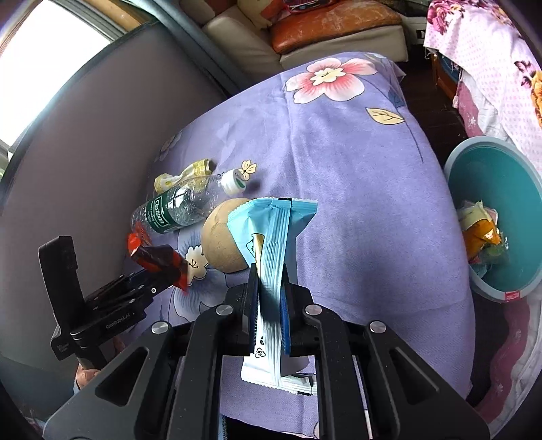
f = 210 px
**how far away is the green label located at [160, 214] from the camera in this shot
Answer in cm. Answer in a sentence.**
That's 28.5 cm.

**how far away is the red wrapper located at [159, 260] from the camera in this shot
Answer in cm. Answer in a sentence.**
That's 19.2 cm.

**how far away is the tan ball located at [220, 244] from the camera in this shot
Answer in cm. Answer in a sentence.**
That's 22.9 cm.

